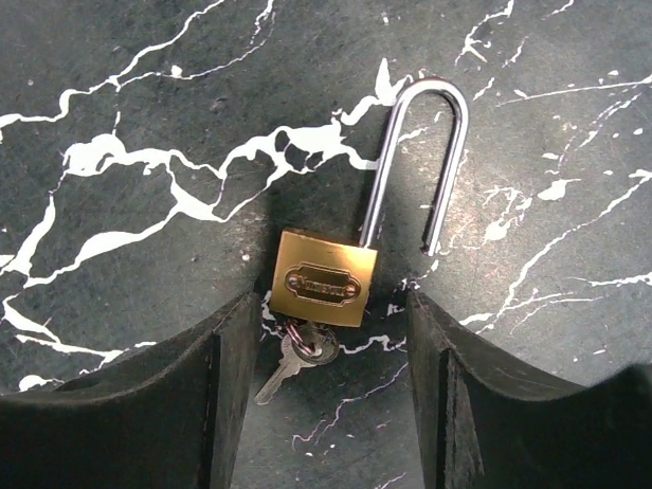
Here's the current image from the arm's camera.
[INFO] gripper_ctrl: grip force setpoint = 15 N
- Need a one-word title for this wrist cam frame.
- Unlocked
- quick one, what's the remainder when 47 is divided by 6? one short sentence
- The remainder is 5.
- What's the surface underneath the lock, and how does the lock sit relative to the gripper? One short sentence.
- The lock lies on a dark surface with white veins, between the two black gripper fingers.
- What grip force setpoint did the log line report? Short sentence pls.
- The grip force setpoint was 15 N.
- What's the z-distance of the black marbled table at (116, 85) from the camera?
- The z-distance from the camera to the black marbled table at (116, 85) is 5.7 inches.
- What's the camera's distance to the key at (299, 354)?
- The key at (299, 354) has a depth from the camera of 6.1 inches.
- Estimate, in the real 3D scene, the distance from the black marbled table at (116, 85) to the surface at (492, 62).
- From the black marbled table at (116, 85) to the surface at (492, 62) it is 4.5 inches.
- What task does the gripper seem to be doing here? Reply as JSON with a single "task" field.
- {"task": "handling a padlock, possibly opening or picking it up"}
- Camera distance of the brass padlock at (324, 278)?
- The brass padlock at (324, 278) lies at roughly 5.6 inches from the camera.
